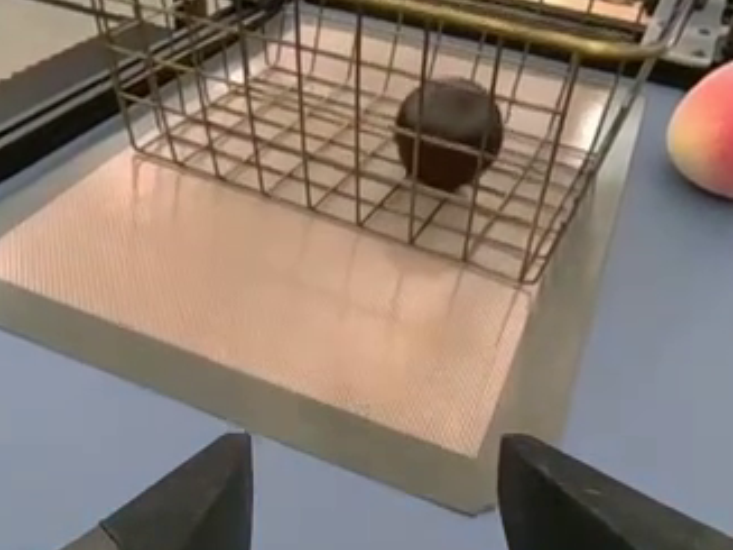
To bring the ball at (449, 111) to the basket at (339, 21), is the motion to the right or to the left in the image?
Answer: Left.
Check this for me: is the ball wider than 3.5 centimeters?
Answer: Yes.
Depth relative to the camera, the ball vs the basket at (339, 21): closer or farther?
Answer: Closer.
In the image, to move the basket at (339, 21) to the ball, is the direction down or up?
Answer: Down.
